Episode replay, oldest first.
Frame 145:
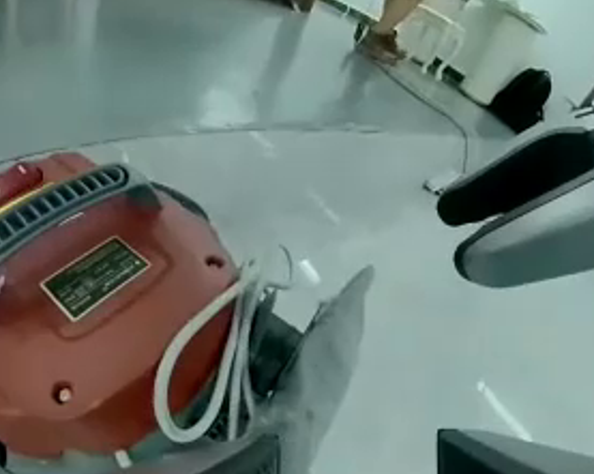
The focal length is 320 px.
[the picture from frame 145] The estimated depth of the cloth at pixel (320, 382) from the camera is 8.5 in.
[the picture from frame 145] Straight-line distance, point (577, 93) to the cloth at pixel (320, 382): 114.1 in.
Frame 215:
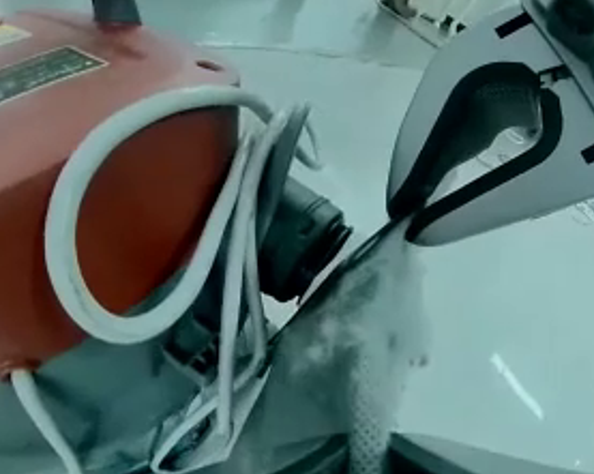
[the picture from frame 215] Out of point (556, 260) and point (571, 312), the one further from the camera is point (556, 260).
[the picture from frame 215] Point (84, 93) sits 4.0 in from the camera.
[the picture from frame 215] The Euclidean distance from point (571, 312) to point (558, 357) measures 10.0 in.
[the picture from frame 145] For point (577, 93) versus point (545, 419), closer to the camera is point (545, 419).
